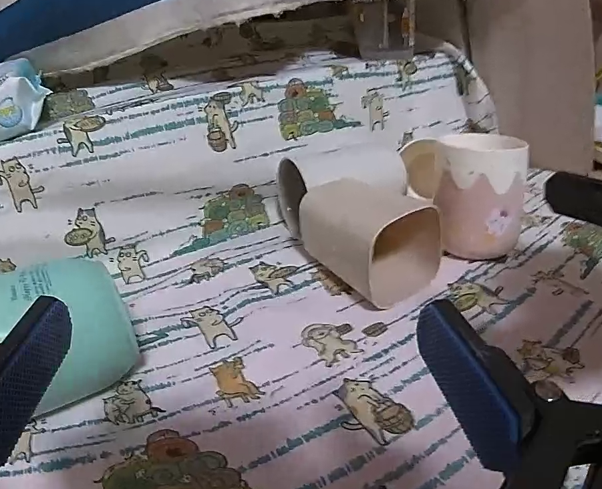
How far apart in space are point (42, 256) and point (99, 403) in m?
0.177

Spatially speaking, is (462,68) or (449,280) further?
(462,68)

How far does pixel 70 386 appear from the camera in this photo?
0.643 ft

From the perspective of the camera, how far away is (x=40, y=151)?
0.960ft

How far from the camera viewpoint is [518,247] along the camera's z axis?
0.341 meters

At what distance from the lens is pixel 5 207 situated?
0.292 metres

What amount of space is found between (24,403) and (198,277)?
277mm

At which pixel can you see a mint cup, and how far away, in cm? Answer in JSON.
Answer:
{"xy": [81, 327], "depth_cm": 19.5}

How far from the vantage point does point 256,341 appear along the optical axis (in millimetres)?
275

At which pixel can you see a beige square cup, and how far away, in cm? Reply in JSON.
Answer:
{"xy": [368, 240], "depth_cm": 26.6}

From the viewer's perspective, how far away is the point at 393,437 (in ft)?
0.634

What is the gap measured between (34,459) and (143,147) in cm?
27.2

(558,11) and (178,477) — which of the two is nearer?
(178,477)

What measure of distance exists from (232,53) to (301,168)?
0.836 ft

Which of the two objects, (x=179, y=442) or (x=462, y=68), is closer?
(x=179, y=442)

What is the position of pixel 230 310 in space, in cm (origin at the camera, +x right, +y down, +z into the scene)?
(-5.2, 5.1, 30.9)

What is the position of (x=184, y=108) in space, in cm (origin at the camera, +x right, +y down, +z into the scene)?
(-10.6, -12.5, 35.4)

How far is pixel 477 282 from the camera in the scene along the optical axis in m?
0.301

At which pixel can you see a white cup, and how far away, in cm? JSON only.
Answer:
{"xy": [345, 170], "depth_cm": 37.1}

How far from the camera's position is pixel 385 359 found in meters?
0.247
